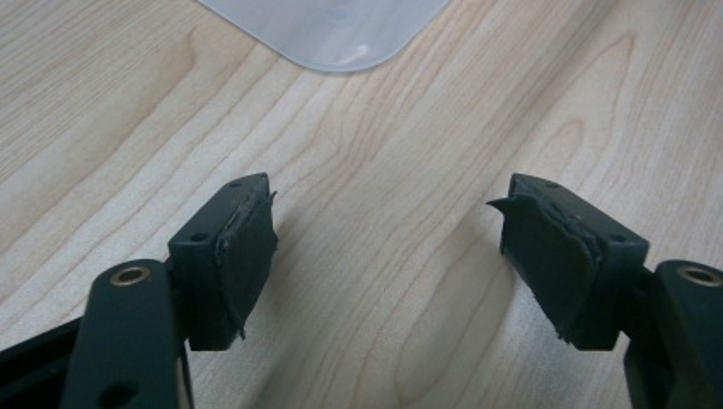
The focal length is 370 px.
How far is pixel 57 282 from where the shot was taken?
0.101 metres

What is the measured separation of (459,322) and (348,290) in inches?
1.21

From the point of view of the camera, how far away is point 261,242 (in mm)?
85

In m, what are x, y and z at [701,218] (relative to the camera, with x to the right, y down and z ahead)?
(0.102, 0.004, 0.110)

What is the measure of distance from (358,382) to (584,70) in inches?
5.07

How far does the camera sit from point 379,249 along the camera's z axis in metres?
0.106

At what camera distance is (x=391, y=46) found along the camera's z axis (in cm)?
13.4

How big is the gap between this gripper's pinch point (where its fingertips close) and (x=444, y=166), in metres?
0.022

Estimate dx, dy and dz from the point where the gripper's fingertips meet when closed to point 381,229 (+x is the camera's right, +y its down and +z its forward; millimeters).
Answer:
(-4, 5, -3)

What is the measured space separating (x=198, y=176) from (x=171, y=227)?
0.057ft

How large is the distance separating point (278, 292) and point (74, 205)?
68 millimetres

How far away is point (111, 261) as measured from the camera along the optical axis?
103 mm

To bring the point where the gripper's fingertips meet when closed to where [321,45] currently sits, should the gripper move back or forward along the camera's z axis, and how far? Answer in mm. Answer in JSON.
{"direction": "forward", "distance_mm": 22}

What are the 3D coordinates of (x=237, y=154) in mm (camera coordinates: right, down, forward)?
(-39, -16, 117)

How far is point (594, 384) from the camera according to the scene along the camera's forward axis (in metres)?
0.093

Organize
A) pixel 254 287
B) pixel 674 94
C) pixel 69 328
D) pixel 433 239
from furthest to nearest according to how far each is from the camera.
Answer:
pixel 674 94, pixel 433 239, pixel 254 287, pixel 69 328

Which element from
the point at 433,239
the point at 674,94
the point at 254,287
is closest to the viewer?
the point at 254,287

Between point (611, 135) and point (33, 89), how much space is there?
0.640 ft

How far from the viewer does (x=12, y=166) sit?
0.114 m

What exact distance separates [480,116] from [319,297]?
0.078m

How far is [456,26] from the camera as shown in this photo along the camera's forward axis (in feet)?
0.455

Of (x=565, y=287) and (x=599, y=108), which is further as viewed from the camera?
(x=599, y=108)

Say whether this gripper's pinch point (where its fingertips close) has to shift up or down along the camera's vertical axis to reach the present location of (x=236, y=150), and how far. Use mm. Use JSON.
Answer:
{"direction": "up", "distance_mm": 19}

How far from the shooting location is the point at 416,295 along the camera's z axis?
0.101 m

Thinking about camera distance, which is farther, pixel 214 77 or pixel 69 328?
pixel 214 77

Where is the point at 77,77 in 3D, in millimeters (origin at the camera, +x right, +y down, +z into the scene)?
(-99, -44, 128)
